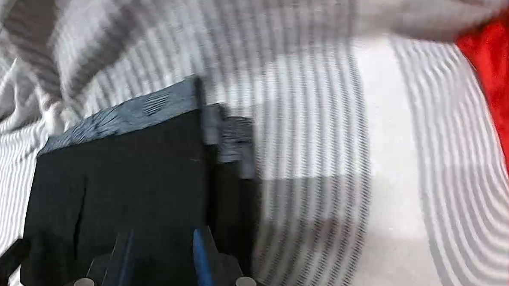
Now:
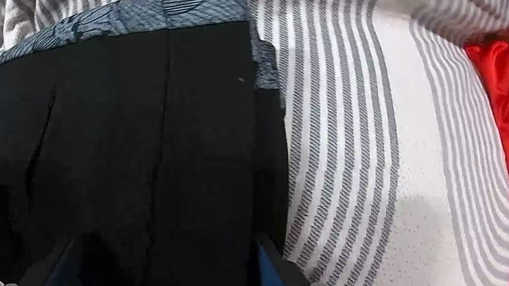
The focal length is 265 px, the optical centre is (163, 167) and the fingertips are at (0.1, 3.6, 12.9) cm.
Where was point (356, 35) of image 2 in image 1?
[333, 74]
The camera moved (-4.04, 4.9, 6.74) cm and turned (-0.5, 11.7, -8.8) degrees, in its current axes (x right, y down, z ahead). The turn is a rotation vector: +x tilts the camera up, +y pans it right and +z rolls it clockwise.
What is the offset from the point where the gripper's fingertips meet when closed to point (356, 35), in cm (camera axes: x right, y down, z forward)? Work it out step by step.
In image 1: (333, 74)
Lens distortion: too large to triangulate
Estimated depth ≈ 16.3 cm
Right of the camera ≈ 16.9 cm
Down from the camera ≈ -11.6 cm
From the fingertips = (right, down, depth) − fingertips = (16.9, -11.6, 16.3) − (0.1, 3.6, 12.9) = (16.8, -15.2, 3.4) cm
Would closing now pinch that exact spot? no
